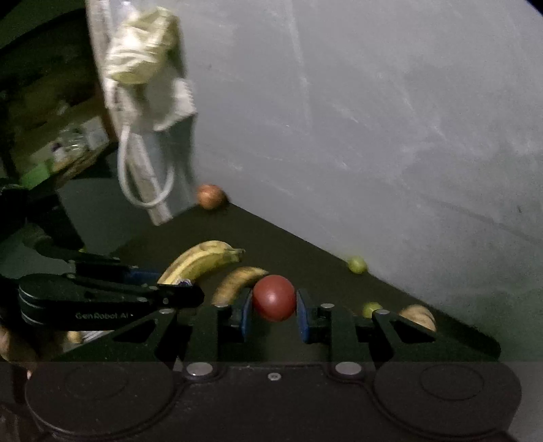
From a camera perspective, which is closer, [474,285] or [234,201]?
[474,285]

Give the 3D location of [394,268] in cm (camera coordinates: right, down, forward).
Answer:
(16.4, 4.6, 32.1)

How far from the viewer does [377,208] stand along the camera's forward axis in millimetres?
299

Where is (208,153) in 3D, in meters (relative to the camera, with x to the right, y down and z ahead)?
(-0.163, -0.197, 0.581)

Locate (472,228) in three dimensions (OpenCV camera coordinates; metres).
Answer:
(0.205, -0.006, 0.206)

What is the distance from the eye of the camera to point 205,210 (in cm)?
60.9

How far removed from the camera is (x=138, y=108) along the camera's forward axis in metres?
0.49

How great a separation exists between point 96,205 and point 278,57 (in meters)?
1.09

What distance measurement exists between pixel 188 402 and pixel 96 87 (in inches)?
85.55

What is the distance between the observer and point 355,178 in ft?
0.99

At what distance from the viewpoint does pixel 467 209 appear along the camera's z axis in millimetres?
203

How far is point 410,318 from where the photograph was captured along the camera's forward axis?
235mm

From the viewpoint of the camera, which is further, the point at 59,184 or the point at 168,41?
the point at 59,184

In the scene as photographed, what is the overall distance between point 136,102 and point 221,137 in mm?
249

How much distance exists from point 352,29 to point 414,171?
166mm

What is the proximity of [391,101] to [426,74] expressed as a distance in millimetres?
51

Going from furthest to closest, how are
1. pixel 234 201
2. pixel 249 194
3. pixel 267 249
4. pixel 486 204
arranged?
pixel 234 201
pixel 249 194
pixel 267 249
pixel 486 204

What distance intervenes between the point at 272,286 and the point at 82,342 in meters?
0.41

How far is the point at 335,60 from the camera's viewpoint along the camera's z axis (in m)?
0.23

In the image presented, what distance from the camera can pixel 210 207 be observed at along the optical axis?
582mm

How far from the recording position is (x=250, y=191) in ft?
1.69

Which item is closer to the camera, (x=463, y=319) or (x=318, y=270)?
(x=463, y=319)

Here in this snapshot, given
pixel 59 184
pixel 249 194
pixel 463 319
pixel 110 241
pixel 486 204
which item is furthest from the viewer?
pixel 110 241
